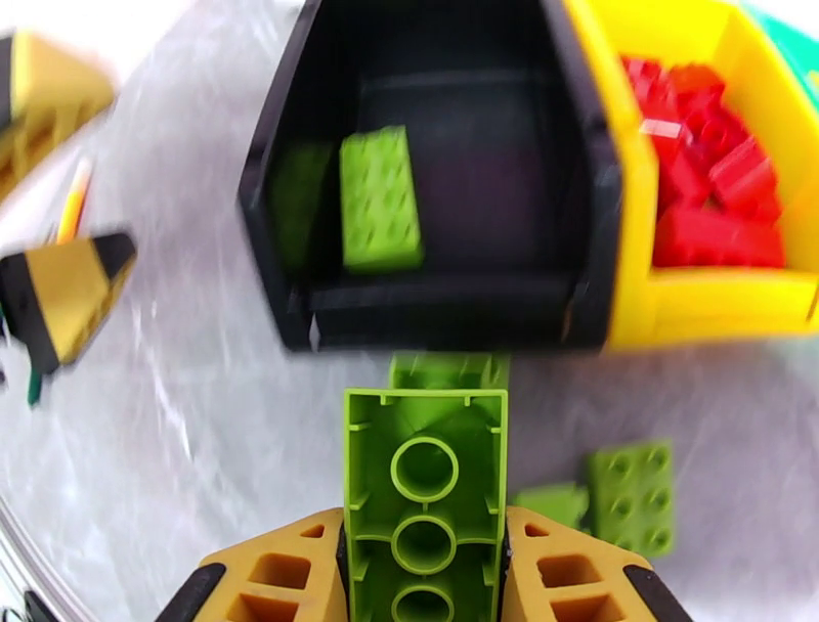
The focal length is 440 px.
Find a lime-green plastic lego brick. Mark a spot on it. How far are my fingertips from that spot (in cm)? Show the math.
Where the fingertips would meet: pixel (430, 528), depth: about 9.0 cm
Lime-green plastic lego brick: pixel (379, 210), depth: about 18.1 cm
Ahead = object depth - fingertip depth = 18.1 - 9.0 = 9.1 cm
Right of the fingertips: about -2.0 cm
Down from the fingertips: about -9.3 cm
Total distance = sqrt(ahead^2 + right^2 + down^2) = sqrt(9.1^2 + (-2.0)^2 + (-9.3)^2) = 13.2 cm
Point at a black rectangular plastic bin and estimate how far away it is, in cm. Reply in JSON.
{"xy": [487, 83], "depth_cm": 22.0}
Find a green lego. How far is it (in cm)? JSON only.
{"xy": [630, 478], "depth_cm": 13.6}
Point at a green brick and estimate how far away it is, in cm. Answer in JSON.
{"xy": [561, 501], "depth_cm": 13.4}
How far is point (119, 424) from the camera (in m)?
0.195
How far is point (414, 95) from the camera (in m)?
0.225
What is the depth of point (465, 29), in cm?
19.1
